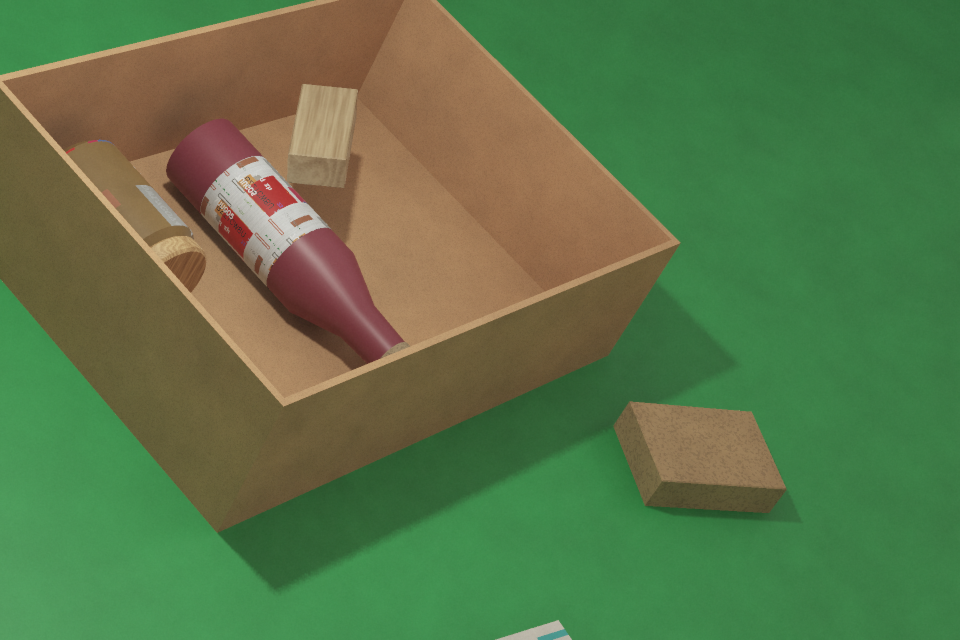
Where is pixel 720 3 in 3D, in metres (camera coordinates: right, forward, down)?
(0.226, 2.156, -0.297)

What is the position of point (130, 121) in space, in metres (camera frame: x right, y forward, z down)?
(-0.244, 1.601, -0.139)

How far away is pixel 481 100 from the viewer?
1.723 meters

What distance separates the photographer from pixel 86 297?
1.453 meters

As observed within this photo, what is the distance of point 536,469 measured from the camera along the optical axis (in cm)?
159.3

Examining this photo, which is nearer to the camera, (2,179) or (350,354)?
(2,179)

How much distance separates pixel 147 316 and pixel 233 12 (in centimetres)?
47.5

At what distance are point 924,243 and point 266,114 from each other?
62.2cm

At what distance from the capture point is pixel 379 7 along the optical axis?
5.671 feet

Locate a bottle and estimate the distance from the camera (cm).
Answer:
(279, 236), 156.9 cm

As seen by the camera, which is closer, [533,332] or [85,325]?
[85,325]

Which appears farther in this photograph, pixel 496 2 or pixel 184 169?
pixel 496 2

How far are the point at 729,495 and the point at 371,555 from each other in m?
0.295

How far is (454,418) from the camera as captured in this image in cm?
158.0

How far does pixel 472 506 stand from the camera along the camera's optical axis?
1.541 meters

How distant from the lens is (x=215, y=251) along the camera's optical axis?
1610mm

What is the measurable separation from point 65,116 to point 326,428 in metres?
0.295

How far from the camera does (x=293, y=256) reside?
1.563 metres
